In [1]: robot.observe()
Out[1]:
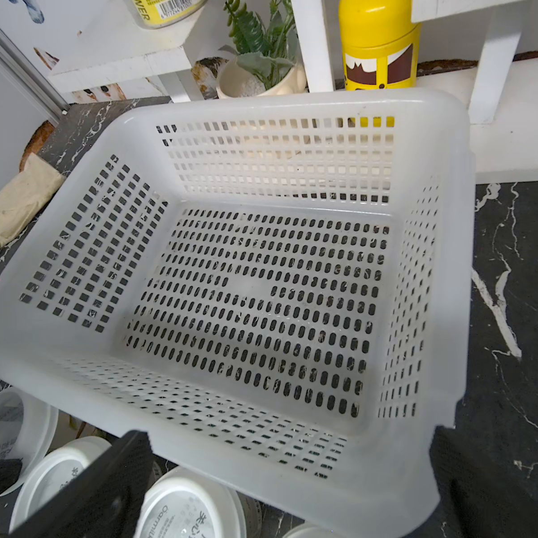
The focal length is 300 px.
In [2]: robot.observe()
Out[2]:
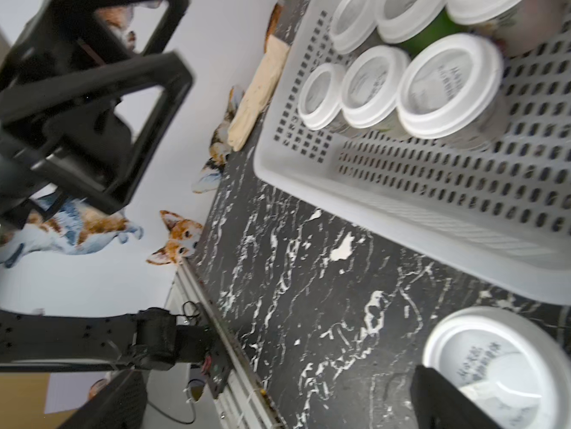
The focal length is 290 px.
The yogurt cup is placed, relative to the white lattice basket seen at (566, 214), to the left in this shot.
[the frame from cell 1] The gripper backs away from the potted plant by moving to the right.
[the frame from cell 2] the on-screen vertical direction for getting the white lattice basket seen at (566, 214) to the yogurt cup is up
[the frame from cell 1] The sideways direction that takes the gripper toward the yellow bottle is right.
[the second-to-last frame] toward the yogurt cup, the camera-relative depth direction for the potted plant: closer
